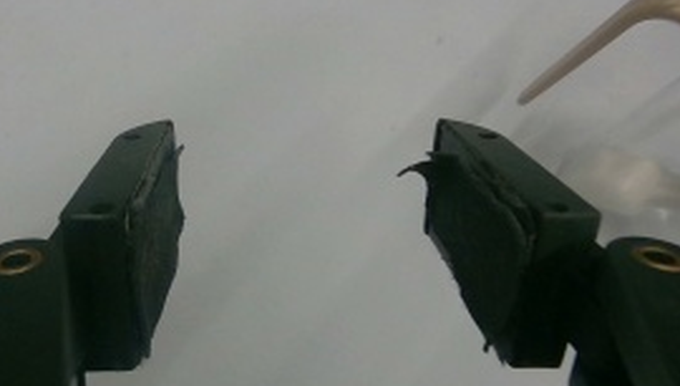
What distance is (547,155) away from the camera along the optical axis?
243 millimetres

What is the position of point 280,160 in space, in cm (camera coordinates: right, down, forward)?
(-2.3, -1.3, 20.9)

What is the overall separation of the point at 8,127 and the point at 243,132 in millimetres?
86

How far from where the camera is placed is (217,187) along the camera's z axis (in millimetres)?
197

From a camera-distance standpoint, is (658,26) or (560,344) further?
(658,26)

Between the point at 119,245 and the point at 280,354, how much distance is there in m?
0.118

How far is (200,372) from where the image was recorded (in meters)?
0.171

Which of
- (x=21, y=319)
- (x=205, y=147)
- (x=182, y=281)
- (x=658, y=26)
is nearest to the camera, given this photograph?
(x=21, y=319)

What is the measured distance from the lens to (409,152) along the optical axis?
8.89 inches

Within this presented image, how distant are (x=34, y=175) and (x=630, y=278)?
0.589 feet

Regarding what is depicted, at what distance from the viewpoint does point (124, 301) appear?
7.5cm

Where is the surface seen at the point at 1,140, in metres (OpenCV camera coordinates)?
(-0.122, -0.019, 0.181)

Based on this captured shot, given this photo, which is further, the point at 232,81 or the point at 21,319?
the point at 232,81

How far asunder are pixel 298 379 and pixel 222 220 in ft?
0.195

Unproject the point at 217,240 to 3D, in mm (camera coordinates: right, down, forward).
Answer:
(-43, 17, 190)

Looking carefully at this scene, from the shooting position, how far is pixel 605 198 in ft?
0.741

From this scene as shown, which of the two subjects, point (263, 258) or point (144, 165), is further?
point (263, 258)

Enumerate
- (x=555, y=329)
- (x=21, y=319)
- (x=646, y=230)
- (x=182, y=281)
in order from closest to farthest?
1. (x=21, y=319)
2. (x=555, y=329)
3. (x=182, y=281)
4. (x=646, y=230)

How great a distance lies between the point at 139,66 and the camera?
0.208 metres

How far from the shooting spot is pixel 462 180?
99 millimetres

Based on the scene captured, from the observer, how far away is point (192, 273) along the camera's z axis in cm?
18.3

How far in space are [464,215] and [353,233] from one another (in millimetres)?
109

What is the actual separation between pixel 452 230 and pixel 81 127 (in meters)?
0.149
